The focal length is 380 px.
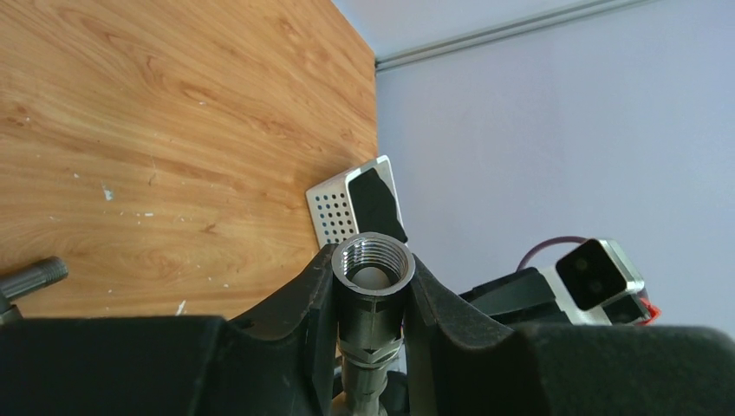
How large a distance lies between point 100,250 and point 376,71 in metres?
0.864

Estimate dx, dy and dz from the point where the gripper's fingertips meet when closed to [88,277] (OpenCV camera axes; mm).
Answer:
(-240, 37, 162)

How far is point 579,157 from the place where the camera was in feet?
2.652

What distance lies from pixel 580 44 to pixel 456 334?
0.976m

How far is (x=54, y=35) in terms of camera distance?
1.003ft

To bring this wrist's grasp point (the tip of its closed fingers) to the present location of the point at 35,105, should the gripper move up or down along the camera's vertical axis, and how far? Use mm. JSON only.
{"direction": "up", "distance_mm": 102}

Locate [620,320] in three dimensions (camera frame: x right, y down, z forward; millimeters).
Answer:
(170, 75, 256)

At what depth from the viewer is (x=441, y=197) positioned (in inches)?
36.29

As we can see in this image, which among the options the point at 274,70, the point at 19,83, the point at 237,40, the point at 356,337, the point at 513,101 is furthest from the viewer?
the point at 513,101

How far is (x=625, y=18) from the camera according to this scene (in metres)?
0.807

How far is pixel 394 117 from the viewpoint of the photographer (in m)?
1.000

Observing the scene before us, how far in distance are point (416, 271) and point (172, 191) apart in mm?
359

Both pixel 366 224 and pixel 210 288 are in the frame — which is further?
pixel 366 224

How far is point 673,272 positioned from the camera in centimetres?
71.7

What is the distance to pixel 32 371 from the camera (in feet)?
0.102

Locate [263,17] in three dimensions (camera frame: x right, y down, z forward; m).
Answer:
(-0.168, -0.293, 0.561)

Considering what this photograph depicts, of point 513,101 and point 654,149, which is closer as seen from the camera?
point 654,149

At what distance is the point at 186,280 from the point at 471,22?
32.93 inches

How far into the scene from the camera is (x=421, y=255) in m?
0.922

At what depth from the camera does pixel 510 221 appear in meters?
0.849

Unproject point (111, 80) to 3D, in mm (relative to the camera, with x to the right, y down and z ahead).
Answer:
(-244, -122, 344)

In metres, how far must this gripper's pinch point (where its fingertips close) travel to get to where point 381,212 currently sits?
0.556

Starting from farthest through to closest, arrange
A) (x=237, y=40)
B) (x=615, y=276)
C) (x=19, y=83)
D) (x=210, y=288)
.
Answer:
(x=237, y=40) → (x=210, y=288) → (x=19, y=83) → (x=615, y=276)

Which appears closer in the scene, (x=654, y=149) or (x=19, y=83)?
(x=19, y=83)

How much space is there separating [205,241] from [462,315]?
0.402 meters

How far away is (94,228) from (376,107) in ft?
2.380

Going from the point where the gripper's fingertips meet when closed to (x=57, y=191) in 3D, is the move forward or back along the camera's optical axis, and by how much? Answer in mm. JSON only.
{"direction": "forward", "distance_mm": 147}
